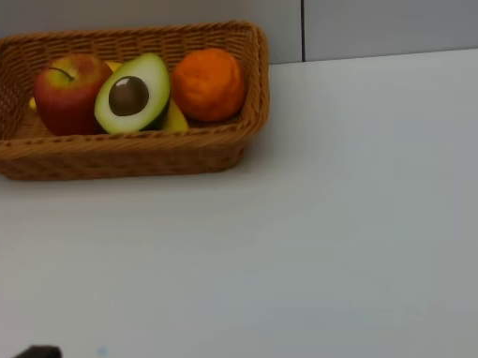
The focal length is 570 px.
If you cut the photo vertically between the orange seen at <208, 82> and the halved avocado, would the halved avocado be on the left-hand piece?

Yes.

Which way should the camera pan to bring the halved avocado to the middle of the frame: right or left?

Left.

If the image were flipped top-to-bottom, would the red apple lie to the left or right of the orange seen at <208, 82>?

Left.

Which side of the red apple do I nudge, right or left, so it ends up farther from the middle of the image?

Right.

